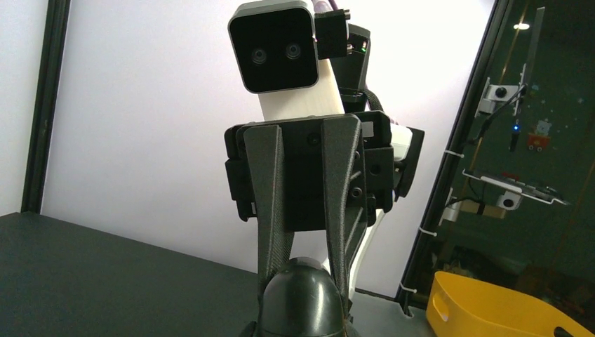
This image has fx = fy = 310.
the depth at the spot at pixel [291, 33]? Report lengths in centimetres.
15.9 cm

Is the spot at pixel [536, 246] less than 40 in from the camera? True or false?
False

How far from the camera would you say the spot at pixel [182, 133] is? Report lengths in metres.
0.779 m

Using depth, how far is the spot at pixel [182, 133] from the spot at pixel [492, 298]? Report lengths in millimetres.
893 mm

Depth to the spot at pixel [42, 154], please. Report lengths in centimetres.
77.8 cm

